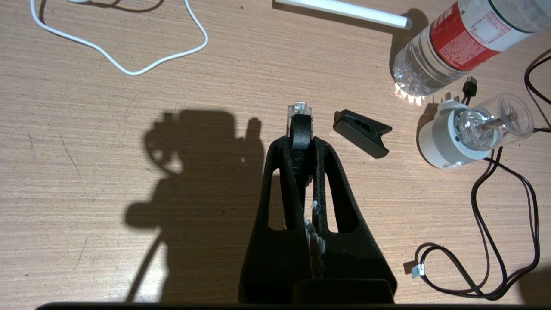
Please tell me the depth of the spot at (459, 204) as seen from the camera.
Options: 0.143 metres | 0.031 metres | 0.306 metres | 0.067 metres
0.306 metres
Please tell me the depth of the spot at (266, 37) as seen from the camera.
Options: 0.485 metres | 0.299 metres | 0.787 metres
0.299 metres
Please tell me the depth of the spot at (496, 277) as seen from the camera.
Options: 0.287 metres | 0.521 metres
0.287 metres
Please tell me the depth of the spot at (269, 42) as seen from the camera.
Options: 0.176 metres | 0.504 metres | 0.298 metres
0.298 metres
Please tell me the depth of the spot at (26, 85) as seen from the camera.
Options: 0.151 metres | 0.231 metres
0.231 metres
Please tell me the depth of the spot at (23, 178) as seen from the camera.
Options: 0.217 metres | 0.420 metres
0.217 metres
